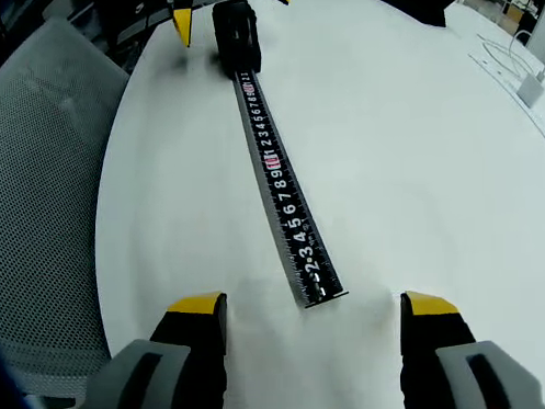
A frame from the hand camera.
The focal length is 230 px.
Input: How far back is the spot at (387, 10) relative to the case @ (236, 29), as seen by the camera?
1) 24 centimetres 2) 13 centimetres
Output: 2
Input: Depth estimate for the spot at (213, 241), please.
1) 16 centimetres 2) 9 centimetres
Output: 1
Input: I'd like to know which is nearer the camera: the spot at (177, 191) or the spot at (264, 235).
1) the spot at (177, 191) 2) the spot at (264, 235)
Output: 2
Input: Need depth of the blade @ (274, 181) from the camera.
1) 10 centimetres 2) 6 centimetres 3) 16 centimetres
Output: 3
